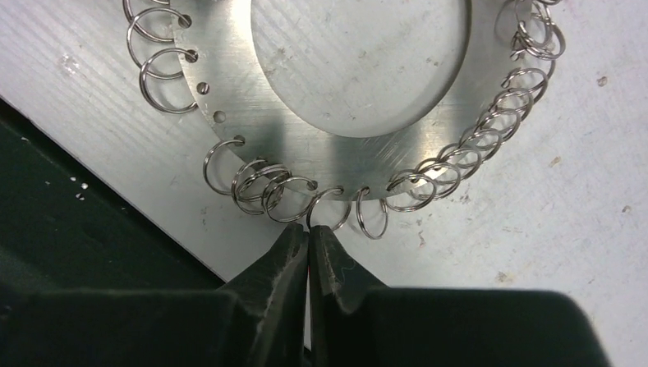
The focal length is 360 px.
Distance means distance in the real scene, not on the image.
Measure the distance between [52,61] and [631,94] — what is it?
0.831 feet

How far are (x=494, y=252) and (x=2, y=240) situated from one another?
0.22 meters

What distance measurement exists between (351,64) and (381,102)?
2.0 centimetres

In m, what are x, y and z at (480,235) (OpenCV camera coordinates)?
(0.079, 0.026, 0.182)

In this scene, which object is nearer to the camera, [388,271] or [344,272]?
[344,272]

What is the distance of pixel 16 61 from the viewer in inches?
4.53

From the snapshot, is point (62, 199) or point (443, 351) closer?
point (443, 351)

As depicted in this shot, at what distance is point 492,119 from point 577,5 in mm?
62

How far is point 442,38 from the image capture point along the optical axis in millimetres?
149

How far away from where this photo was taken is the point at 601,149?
18.5 cm

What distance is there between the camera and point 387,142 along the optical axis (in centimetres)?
15.1

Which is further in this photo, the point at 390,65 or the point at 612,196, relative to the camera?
the point at 612,196

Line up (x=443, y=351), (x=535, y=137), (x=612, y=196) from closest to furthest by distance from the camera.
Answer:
(x=443, y=351)
(x=535, y=137)
(x=612, y=196)

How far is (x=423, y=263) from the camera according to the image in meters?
0.18

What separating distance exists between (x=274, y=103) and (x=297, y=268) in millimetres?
69

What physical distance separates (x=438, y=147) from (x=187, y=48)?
10.9 cm

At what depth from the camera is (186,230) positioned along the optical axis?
0.473 feet

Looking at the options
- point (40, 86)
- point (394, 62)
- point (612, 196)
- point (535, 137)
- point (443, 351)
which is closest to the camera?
point (443, 351)

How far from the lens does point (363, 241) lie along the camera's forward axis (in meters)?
0.17

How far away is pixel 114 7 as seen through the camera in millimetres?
118

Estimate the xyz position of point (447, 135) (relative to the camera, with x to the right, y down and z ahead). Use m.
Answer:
(0.054, -0.021, 0.157)

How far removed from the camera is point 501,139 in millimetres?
166

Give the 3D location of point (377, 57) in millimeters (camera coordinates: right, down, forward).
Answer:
(21, -51, 144)
